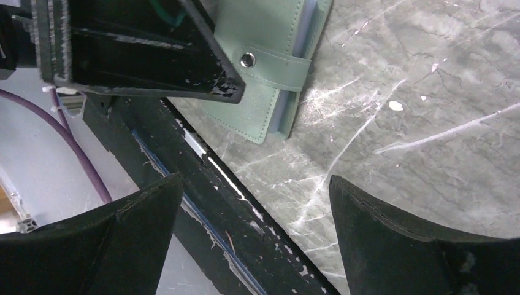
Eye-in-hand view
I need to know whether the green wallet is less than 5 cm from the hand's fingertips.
No.
